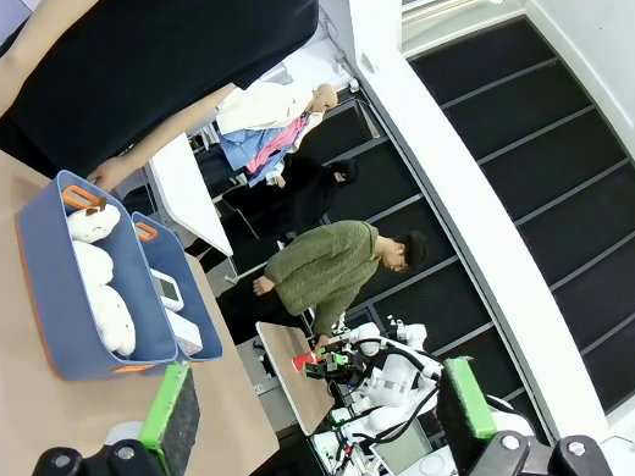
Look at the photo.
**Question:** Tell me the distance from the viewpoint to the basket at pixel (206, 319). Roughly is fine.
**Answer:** 33 inches

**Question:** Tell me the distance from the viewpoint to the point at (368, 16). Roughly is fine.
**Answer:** 135 inches

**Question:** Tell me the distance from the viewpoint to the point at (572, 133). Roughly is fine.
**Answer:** 151 inches

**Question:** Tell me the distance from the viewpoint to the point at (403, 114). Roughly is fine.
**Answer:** 160 inches

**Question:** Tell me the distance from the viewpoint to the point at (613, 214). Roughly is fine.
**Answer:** 142 inches

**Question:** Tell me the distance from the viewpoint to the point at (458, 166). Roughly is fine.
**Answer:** 153 inches

